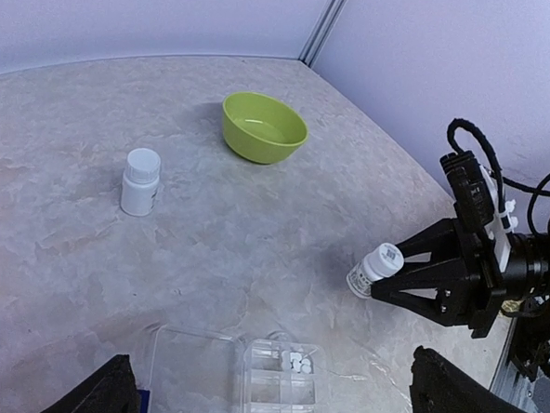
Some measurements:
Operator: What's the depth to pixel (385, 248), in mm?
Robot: Maybe 251 millimetres.
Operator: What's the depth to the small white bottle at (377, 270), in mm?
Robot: Maybe 247 millimetres.
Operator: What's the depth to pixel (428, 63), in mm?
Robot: Maybe 620 millimetres.
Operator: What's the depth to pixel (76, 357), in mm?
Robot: Maybe 183 millimetres.
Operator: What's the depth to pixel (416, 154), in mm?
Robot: Maybe 706 millimetres.
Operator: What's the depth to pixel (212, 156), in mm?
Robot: Maybe 383 millimetres.
